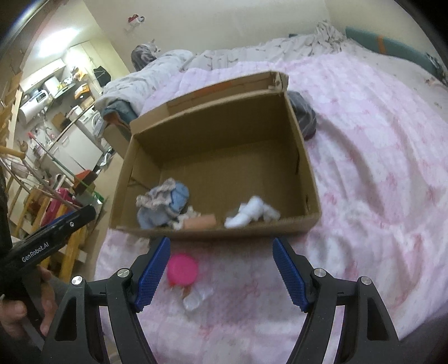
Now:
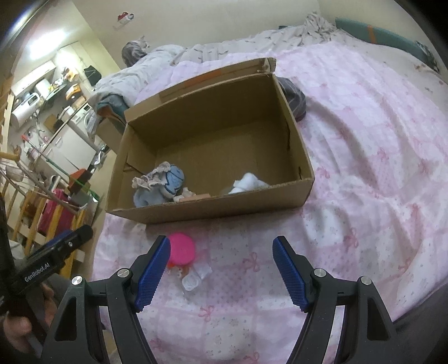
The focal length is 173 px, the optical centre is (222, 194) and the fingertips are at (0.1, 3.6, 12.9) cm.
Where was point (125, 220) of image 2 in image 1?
[128, 234]
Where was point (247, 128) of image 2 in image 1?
[255, 147]
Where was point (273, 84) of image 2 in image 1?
[284, 103]
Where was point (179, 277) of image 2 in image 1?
[181, 296]
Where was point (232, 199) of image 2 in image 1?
[237, 229]
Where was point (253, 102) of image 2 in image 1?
[262, 121]
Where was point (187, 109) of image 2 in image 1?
[194, 125]
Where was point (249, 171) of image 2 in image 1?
[255, 193]
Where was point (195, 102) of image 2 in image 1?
[203, 117]
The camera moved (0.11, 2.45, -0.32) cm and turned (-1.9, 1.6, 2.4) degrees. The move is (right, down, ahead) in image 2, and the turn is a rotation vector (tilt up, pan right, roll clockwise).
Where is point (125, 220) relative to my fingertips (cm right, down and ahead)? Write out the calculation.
In image 1: (128, 234)
Lens distortion: too large to triangulate
Depth by eye ≈ 30.8 cm
Right of the camera ≈ -19.9 cm
Down from the camera ≈ 5.4 cm
Offset = (right, down, depth) - fingertips = (-19.9, 5.4, 30.8) - (0.1, 3.6, 12.9) = (-20.0, 1.8, 17.9) cm
Between the fingers? no
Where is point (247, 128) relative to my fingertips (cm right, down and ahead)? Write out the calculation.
In image 1: (255, 147)
Lens distortion: too large to triangulate
Depth by eye ≈ 30.6 cm
Right of the camera ≈ 4.6 cm
Down from the camera ≈ -12.4 cm
Offset = (right, down, depth) - fingertips = (4.6, -12.4, 30.6) - (0.1, 3.6, 12.9) = (4.5, -16.0, 17.7) cm
Between the fingers? no
